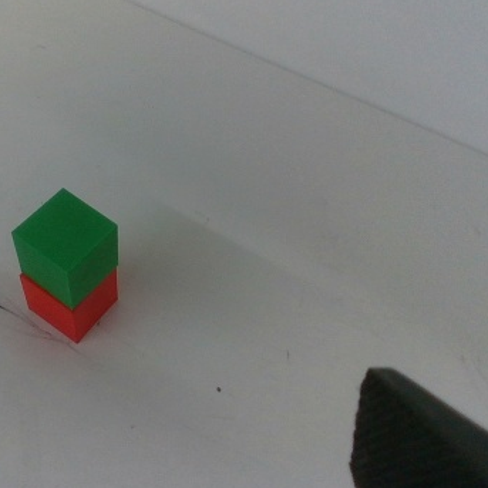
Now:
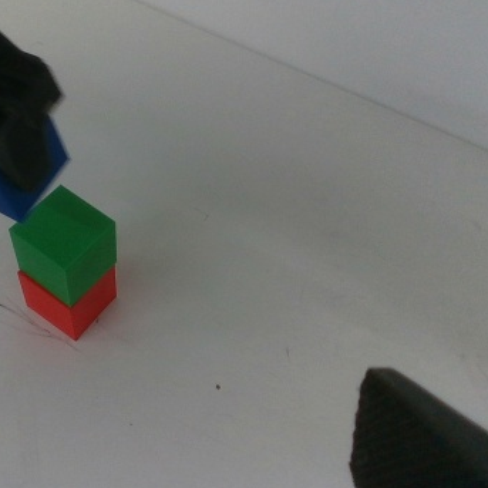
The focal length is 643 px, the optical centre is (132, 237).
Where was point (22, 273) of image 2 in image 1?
[23, 276]
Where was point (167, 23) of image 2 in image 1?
[167, 27]
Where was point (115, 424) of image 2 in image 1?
[117, 426]
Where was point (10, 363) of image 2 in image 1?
[12, 365]
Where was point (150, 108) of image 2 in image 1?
[150, 112]
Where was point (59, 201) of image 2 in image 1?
[61, 203]
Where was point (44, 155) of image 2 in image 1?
moved
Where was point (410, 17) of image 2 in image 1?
[409, 21]
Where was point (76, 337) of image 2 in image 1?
[77, 340]
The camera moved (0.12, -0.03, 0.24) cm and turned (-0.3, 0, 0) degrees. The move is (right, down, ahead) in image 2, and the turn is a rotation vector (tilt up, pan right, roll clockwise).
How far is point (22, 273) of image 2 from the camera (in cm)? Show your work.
In image 1: (23, 276)
Lens distortion: small
Without the rotation = (23, 276) rotated by (0.3, 0, 0) degrees = (23, 273)
Parallax in x = 23 - 22 = 1 px, too small to triangulate
Depth: about 45.9 cm
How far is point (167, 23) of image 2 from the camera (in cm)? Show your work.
In image 1: (167, 27)
Lens distortion: small
Without the rotation = (167, 27) rotated by (0.3, 0, 0) degrees = (167, 23)
Parallax in x = 167 - 167 = 0 px, too small to triangulate
Depth: about 70.7 cm
